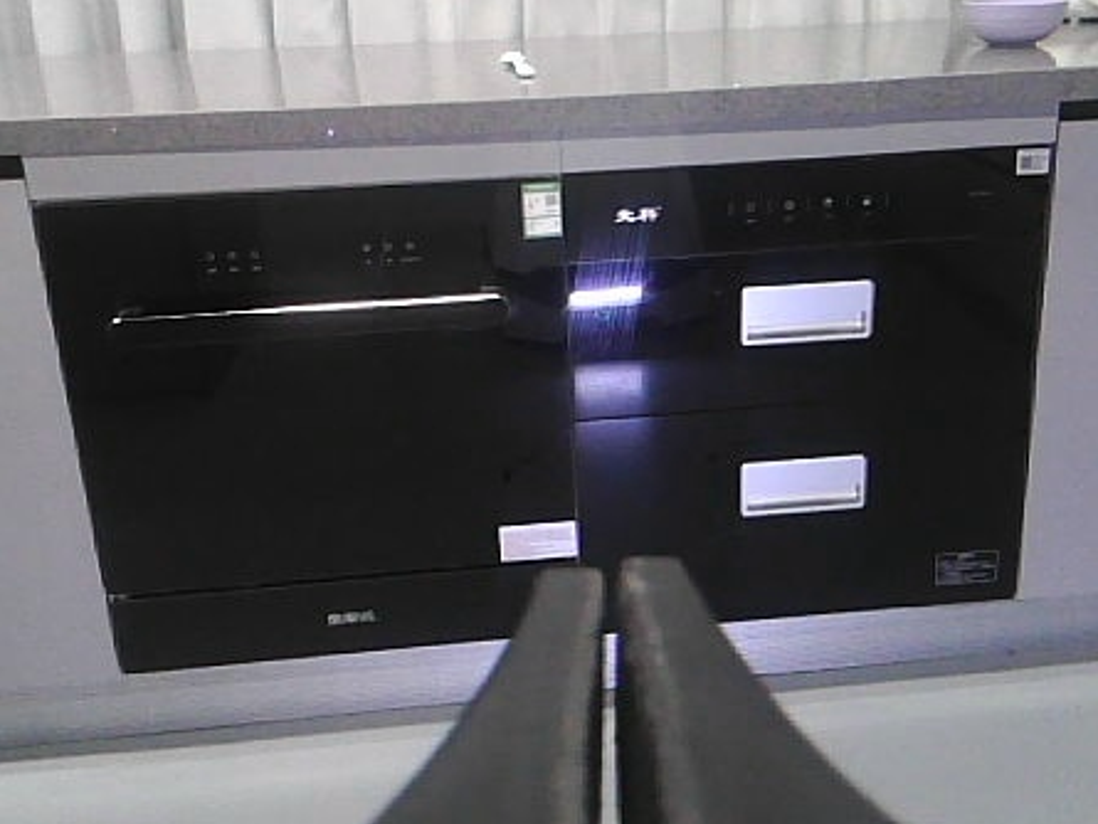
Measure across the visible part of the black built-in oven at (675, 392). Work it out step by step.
Real size ~ 116.4 cm
Opposite edges: (78, 438), (1033, 366)
Size in pixels = sqrt((1033 - 78)**2 + (438 - 366)**2) = 958 px
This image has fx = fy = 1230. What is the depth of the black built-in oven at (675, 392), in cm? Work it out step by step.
Depth = focal length * real size / size in pixels = 1230 * 116.4 / 958 = 149.4 cm
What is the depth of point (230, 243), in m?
1.404
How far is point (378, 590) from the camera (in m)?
1.582
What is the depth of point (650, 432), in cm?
154.5
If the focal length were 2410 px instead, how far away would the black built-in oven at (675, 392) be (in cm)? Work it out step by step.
Depth = focal length * real size / size in pixels = 2410 * 116.4 / 958 = 292.8 cm
